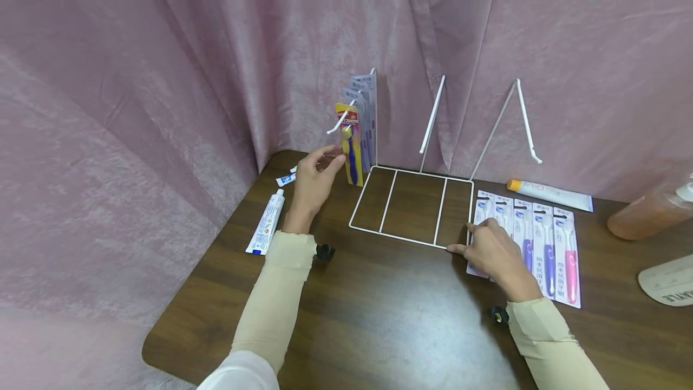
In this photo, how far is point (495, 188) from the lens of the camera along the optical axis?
0.628 meters

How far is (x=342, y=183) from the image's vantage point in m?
0.681

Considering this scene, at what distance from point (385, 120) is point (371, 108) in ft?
0.386

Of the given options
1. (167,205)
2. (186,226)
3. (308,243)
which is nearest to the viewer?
(308,243)

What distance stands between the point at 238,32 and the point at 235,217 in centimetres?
43.2

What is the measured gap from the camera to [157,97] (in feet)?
1.365

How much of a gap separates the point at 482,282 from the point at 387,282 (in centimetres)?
18.1

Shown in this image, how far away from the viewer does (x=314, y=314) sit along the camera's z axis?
491 millimetres

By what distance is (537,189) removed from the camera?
23.31 inches

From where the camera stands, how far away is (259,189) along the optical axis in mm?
693

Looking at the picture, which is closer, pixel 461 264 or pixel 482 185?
pixel 461 264

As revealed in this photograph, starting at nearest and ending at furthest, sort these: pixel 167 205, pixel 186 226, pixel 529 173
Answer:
1. pixel 167 205
2. pixel 186 226
3. pixel 529 173

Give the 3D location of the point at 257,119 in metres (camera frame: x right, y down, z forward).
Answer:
(-0.201, -0.179, 0.570)

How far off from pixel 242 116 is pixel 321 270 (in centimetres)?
42.8

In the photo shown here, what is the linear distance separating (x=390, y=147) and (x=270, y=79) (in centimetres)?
31.2

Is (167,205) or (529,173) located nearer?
(167,205)

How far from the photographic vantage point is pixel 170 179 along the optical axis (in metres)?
0.463

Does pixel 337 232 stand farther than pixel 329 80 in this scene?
Yes

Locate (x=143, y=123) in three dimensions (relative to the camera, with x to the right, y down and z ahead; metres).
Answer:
(-0.317, -0.119, 0.400)

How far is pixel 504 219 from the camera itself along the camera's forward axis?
1.880ft

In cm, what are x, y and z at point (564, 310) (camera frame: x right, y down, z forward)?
(37.2, 22.4, 45.2)

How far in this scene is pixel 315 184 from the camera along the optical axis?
43.7cm

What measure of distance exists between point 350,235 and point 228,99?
0.419 m
